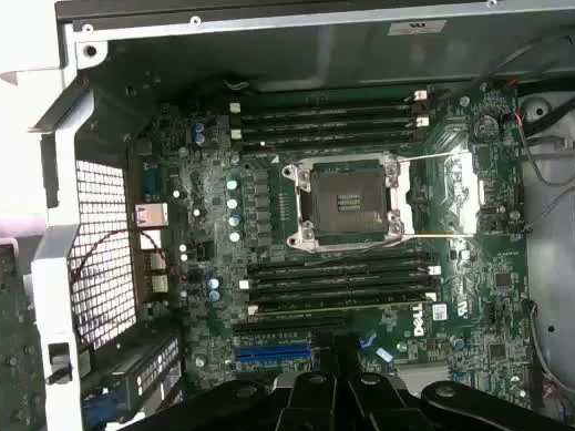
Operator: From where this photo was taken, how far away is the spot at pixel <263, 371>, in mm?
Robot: Roughly 354 mm.
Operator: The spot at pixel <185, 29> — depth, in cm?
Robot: Maybe 20.3 cm.
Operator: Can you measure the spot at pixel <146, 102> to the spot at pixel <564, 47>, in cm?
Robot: Estimated: 27.4 cm.
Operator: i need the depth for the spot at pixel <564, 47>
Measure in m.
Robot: Its depth is about 0.267 m.
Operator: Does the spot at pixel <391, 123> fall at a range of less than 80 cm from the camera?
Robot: yes
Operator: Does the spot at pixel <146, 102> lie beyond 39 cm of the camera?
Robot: no
